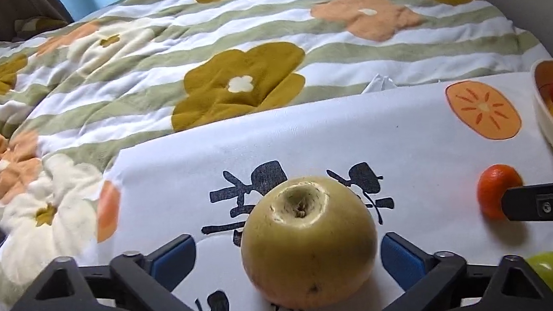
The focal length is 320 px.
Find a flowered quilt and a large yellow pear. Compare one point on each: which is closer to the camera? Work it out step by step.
Flowered quilt: at (202, 48), depth: about 68.7 cm
Large yellow pear: at (309, 242), depth: about 13.3 cm
Comparison: 13.3 < 68.7
Closer: large yellow pear
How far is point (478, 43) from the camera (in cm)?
64.6
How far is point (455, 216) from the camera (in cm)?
20.0
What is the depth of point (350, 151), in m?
0.240
